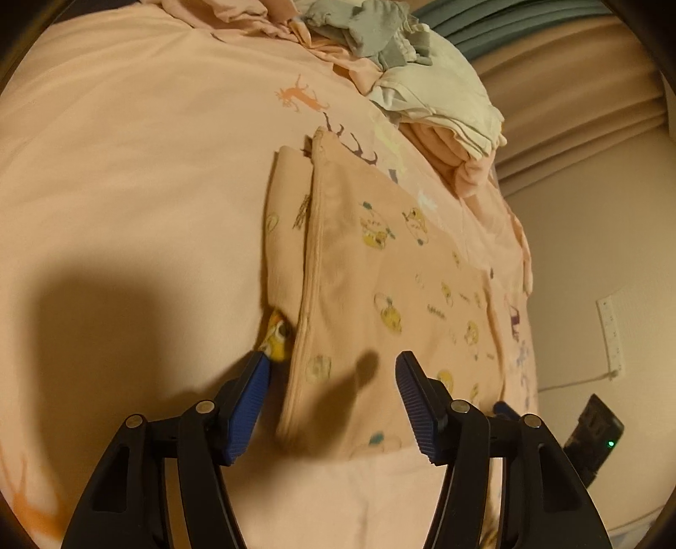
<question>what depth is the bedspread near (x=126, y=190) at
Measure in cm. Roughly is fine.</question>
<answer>9 cm.</answer>
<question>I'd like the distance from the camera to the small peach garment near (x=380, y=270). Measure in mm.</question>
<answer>177 mm.</answer>
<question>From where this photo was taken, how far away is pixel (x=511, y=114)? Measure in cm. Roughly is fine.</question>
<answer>90 cm.</answer>
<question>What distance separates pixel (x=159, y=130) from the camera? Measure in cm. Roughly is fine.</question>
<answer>10 cm.</answer>
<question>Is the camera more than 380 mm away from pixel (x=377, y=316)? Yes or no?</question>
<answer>No.</answer>
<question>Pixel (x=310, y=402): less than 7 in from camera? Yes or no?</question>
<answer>Yes.</answer>
